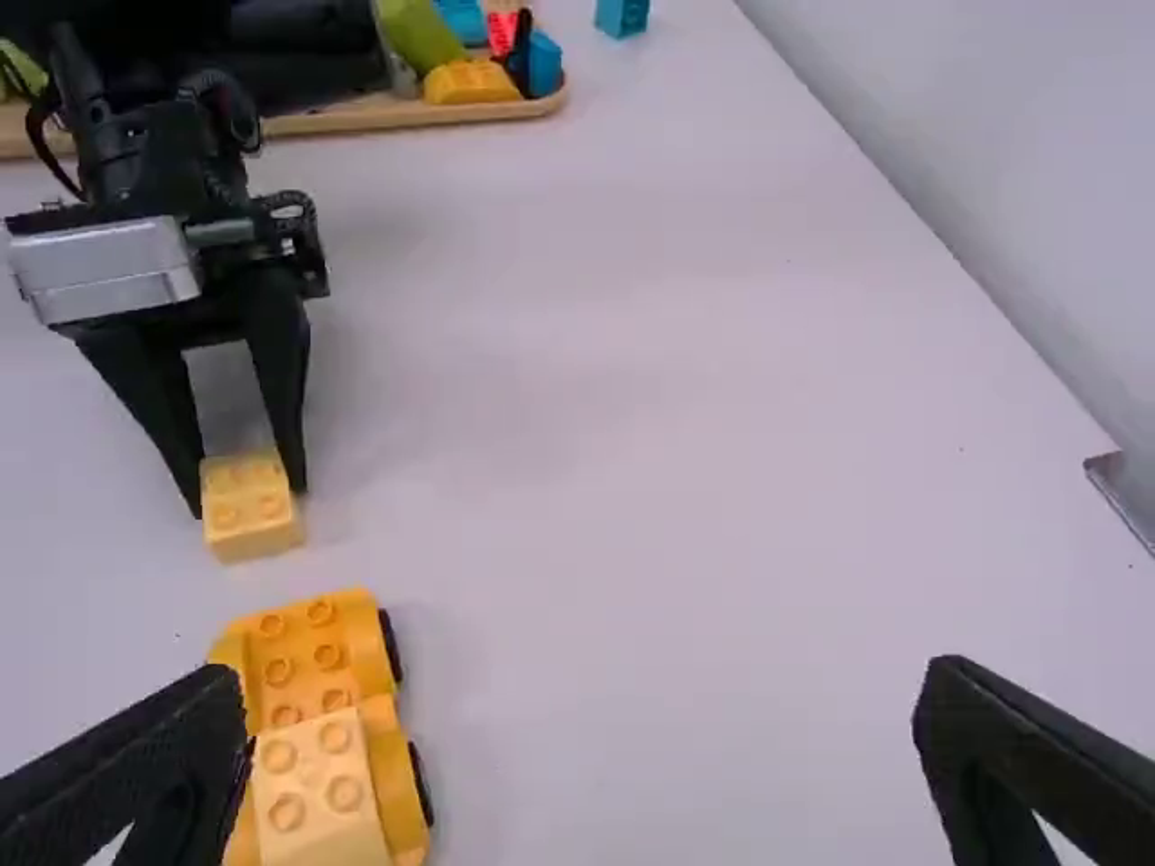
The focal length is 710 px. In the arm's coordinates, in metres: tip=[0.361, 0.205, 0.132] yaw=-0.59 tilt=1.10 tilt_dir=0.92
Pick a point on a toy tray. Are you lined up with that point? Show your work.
Toy tray: at (374, 112)
Going straight down, the gripper lands at: (527, 856)
Error right in the image ≈ -0.112 m
Error up in the image ≈ 0.398 m
Image right, in the arm's axes = (cos(yaw), sin(yaw)) = (cos(-0.59), sin(-0.59)) = (0.831, -0.556)
Image up, in the arm's axes = (-sin(yaw), cos(yaw)) = (0.556, 0.831)
Move = error right · image right + error up · image up = -0.112 · (0.831, -0.556) + 0.398 · (0.556, 0.831) = (0.128, 0.393) m
Goal = tip + move = (0.361, 0.205) + (0.128, 0.393) = (0.489, 0.598) m
Distance to move = √(0.128² + 0.393²) = 0.413 m
Lined up (within 0.02 m)? 0.413 ≥ 0.02, so no
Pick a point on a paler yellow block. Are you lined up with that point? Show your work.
Paler yellow block: at (249, 515)
Going straight down, the gripper lands at: (527, 856)
Error right in the image ≈ -0.111 m
Error up in the image ≈ 0.111 m
Image right, in the arm's axes = (cos(yaw), sin(yaw)) = (cos(-0.59), sin(-0.59)) = (0.831, -0.556)
Image up, in the arm's axes = (-sin(yaw), cos(yaw)) = (0.556, 0.831)
Move = error right · image right + error up · image up = -0.111 · (0.831, -0.556) + 0.111 · (0.556, 0.831) = (-0.031, 0.154) m
Goal = tip + move = (0.361, 0.205) + (-0.031, 0.154) = (0.330, 0.359) m
Distance to move = √((-0.031)² + 0.154²) = 0.157 m
Lined up (within 0.02 m)? 0.157 ≥ 0.02, so no
